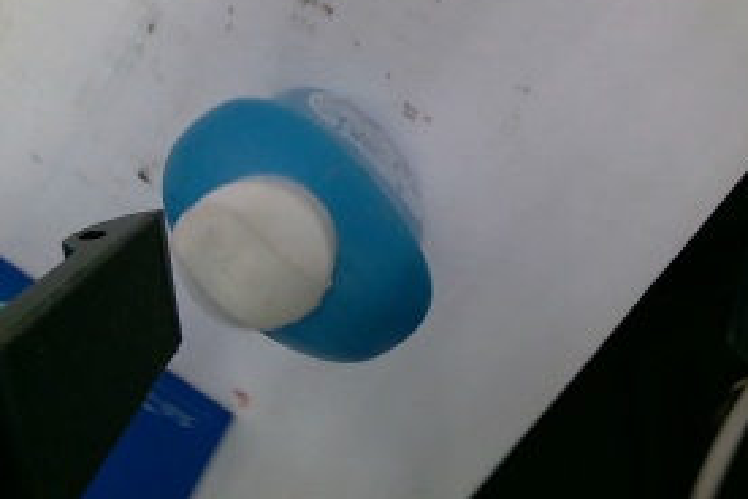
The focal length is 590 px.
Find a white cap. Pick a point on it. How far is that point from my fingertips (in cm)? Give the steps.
Where the fingertips would meet: at (451, 258), depth: about 11.4 cm
White cap: at (256, 237), depth: about 11.6 cm
Ahead = object depth - fingertip depth = 11.6 - 11.4 = 0.2 cm
Right of the fingertips: about -3.8 cm
Down from the fingertips: about -0.4 cm
Distance = sqrt(ahead^2 + right^2 + down^2) = sqrt(0.2^2 + (-3.8)^2 + (-0.4)^2) = 3.8 cm
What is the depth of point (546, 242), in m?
0.318
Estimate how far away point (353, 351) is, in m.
0.161
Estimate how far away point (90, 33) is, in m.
0.296
